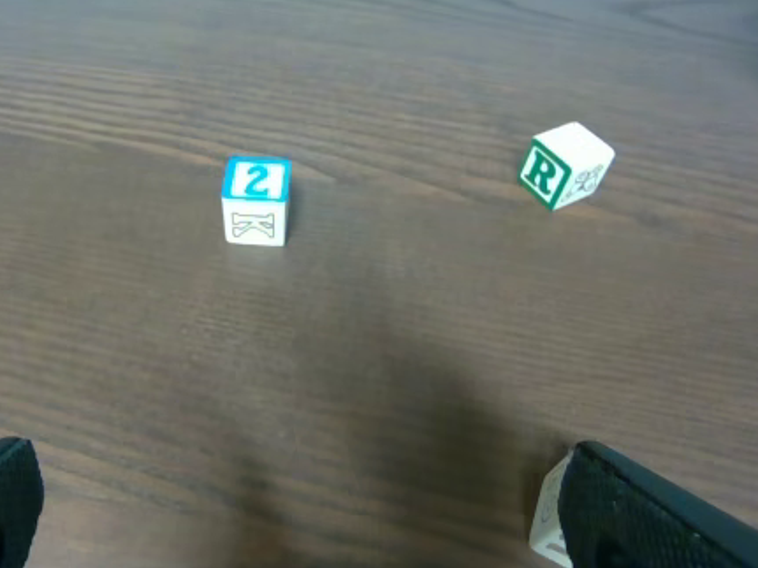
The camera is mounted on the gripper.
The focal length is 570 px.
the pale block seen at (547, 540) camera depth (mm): 189
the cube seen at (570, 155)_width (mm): 42
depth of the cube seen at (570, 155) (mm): 283
